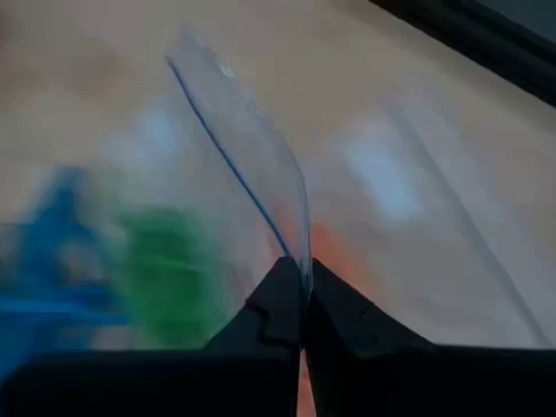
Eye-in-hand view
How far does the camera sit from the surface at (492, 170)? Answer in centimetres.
roughly 23.0 centimetres

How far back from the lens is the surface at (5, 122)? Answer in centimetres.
roughly 24.7 centimetres

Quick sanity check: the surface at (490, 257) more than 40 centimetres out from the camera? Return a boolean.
false

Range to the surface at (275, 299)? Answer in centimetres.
roughly 7.6 centimetres

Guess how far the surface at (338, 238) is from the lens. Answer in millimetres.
roughly 222 millimetres

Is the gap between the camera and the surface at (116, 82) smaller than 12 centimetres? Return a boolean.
false

